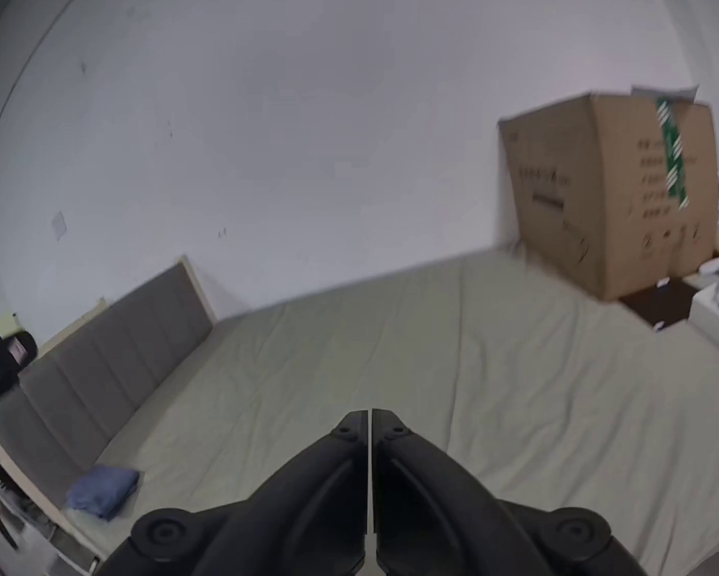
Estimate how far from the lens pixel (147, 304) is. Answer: Roughly 99.9 cm
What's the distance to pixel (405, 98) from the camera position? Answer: Roughly 97.1 cm
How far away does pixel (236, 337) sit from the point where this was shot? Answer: Roughly 122.2 cm
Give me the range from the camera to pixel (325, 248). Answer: Roughly 122.6 cm
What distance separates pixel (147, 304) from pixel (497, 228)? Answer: Roughly 149.7 cm
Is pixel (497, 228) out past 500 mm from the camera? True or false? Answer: True
